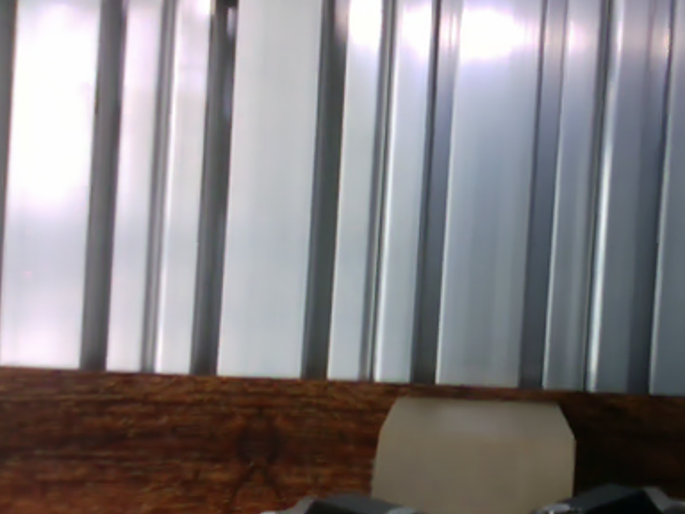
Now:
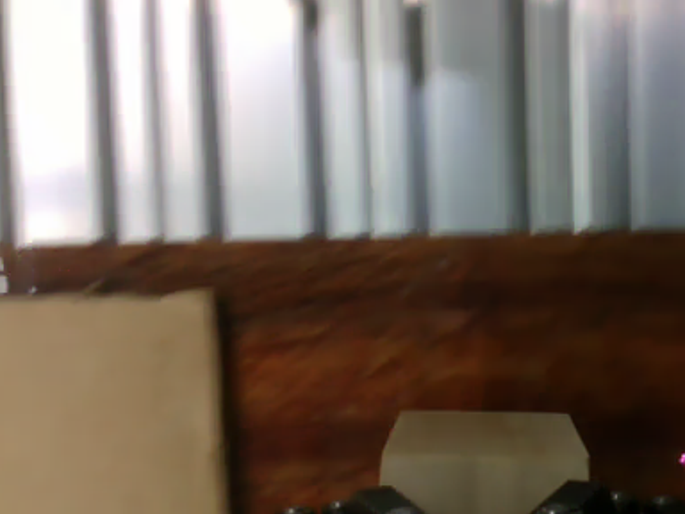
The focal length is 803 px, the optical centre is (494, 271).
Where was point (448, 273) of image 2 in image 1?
[227, 421]
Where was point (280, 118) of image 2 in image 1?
[64, 240]
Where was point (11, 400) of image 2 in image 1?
out of view
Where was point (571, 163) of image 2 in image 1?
[374, 312]
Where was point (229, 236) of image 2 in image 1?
out of view
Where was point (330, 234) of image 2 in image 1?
[108, 366]
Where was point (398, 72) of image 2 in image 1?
[196, 201]
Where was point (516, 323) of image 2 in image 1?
[297, 481]
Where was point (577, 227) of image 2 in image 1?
[377, 376]
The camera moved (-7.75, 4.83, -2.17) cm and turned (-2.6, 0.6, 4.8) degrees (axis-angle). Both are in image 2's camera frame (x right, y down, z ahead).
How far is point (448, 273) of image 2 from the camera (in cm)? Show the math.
Same point in image 1: (227, 421)
Lens distortion: small
Without the rotation = (227, 421) rotated by (2.6, -0.6, -4.8) degrees = (232, 406)
Disparity in x = 232 - 448 = -216 px
Pixels from centre = 232 - 494 = -262 px
Depth = (focal length * move right - pixels from centre * move ahead) / disparity = (803 * (-7.75) - (-262) * (-2.17)) / (-216) = (-6223.25 - 568.54) / (-216) = -6791.79 / (-216) = 31.4 cm
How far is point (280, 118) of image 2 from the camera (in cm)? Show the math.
Same point in image 1: (64, 240)
Lens distortion: small
Without the rotation = (64, 240) rotated by (2.6, -0.6, -4.8) degrees = (50, 240)
Disparity in x = 50 - 280 = -230 px
Pixels from centre = 50 - 494 = -444 px
Depth = (focal length * move right - pixels from centre * move ahead) / disparity = (803 * (-7.75) - (-444) * (-2.17)) / (-230) = (-6223.25 - 963.48) / (-230) = -7186.73 / (-230) = 31.2 cm
